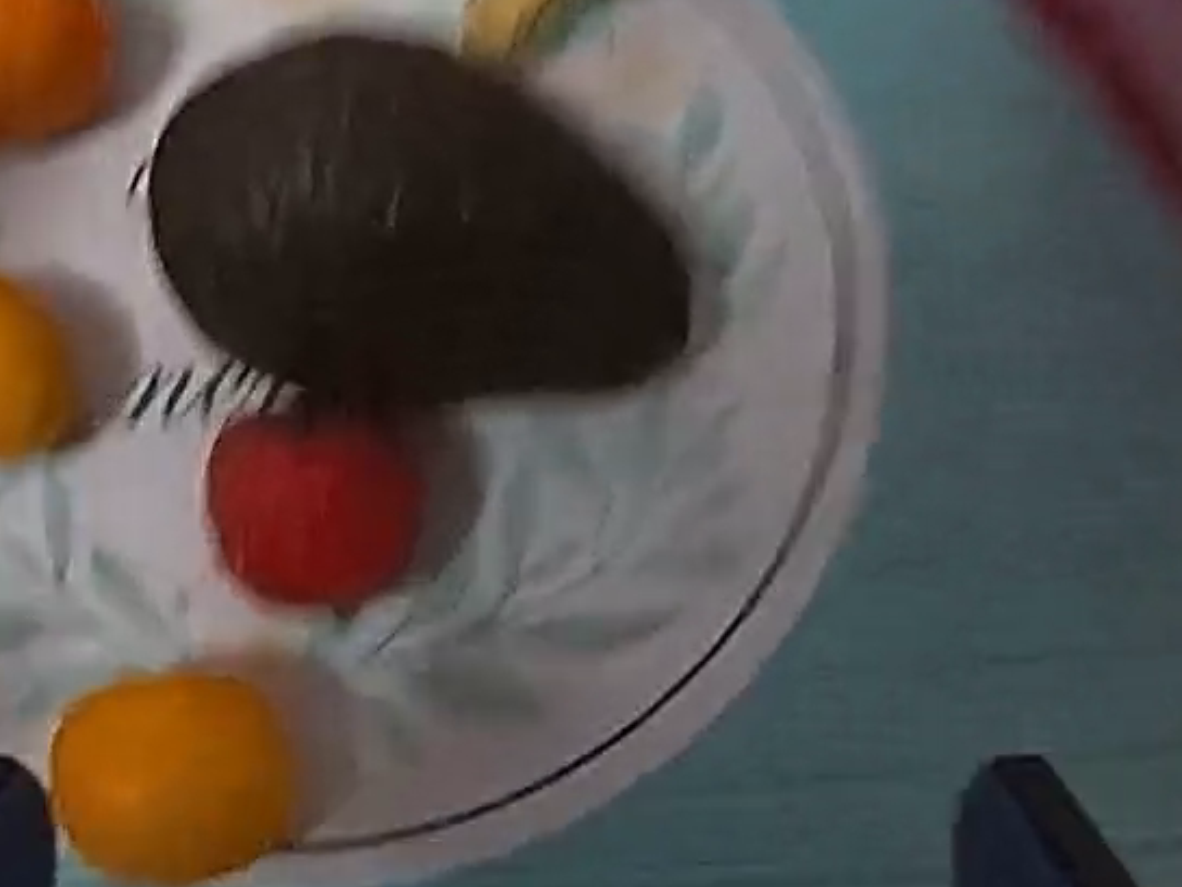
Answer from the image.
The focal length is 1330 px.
Operator: Is the dark avocado too wide for the jaws at an opening of 29 mm?
Robot: yes
Operator: Please say which way the dark avocado must be moved horizontally for it to be centred in this photo.
Robot: right
